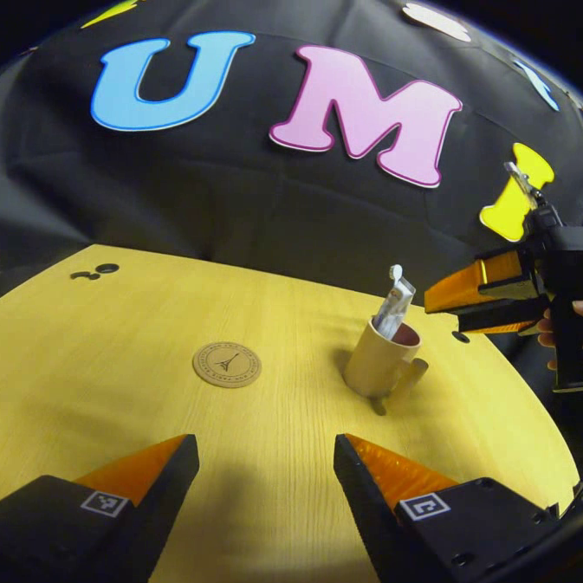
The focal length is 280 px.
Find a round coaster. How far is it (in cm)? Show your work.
Position in the image: (226, 362)
Edges: (193, 365), (260, 365)
Apparent span = 260 - 193 = 67 px
Real span ≈ 8.9 cm
Depth = focal length · real span / apparent span = 280 · 8.9 / 67 = 37.2 cm
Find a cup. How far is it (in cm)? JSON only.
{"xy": [385, 371], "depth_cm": 33.0}
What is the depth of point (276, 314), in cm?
50.7
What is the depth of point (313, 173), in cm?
47.4
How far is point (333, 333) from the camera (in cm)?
48.8
